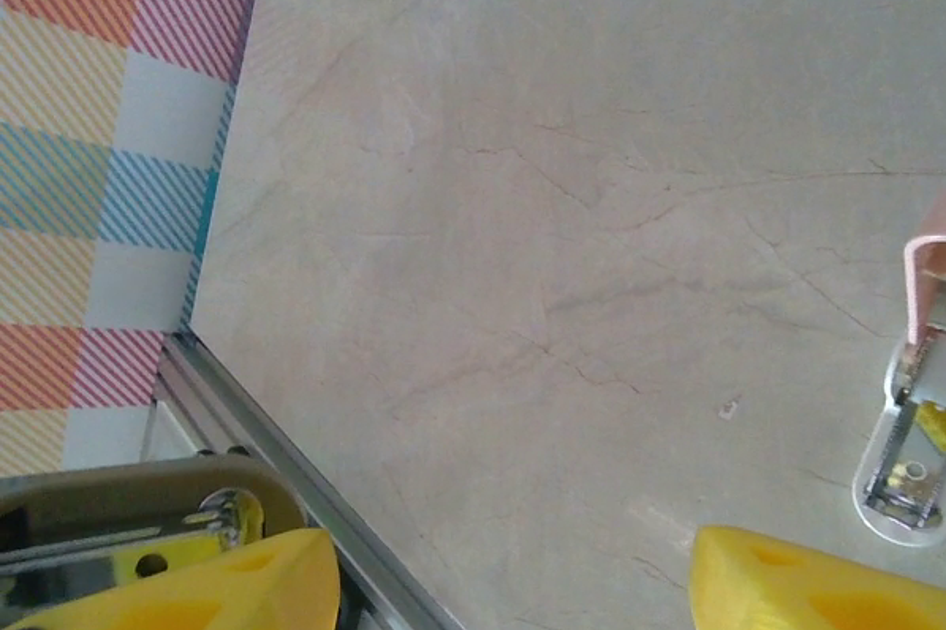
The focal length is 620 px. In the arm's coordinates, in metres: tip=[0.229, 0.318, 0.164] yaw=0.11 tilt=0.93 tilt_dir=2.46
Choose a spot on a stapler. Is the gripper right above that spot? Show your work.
Stapler: pixel (937, 421)
Going straight down, the gripper lands at: (825, 479)
Error right in the image ≈ 0.034 m
Error up in the image ≈ 0.018 m
Image right, in the arm's axes = (cos(yaw), sin(yaw)) = (cos(0.11), sin(0.11)) = (0.994, 0.110)
Image up, in the arm's axes = (-sin(yaw), cos(yaw)) = (-0.110, 0.994)
Move = error right × image right + error up × image up = 0.034 × (0.994, 0.110) + 0.018 × (-0.110, 0.994) = (0.032, 0.022) m
New position = tip + move = (0.229, 0.318) + (0.032, 0.022) = (0.261, 0.340) m
Distance to move = √(0.032² + 0.022²) = 0.039 m
Lined up (within 0.02 m)? 0.039 ≥ 0.02, so no
